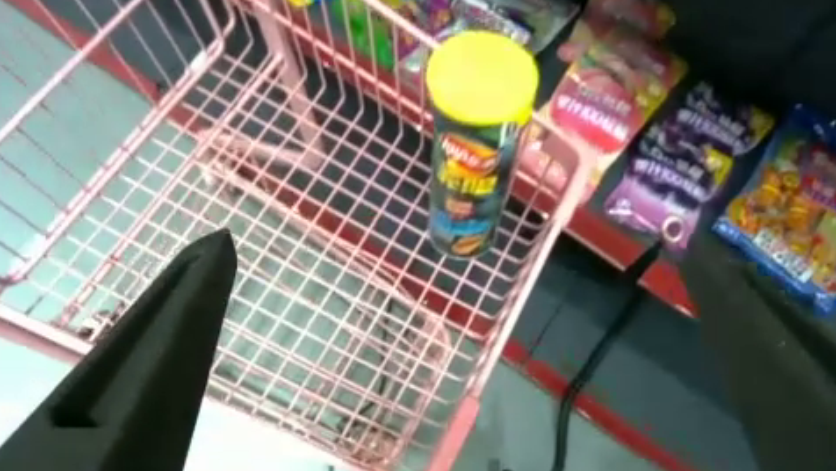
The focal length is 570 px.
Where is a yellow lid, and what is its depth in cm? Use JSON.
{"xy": [483, 76], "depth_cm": 35.7}
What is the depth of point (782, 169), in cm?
68.5
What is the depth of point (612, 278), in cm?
106.1
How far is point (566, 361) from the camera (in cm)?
102.4
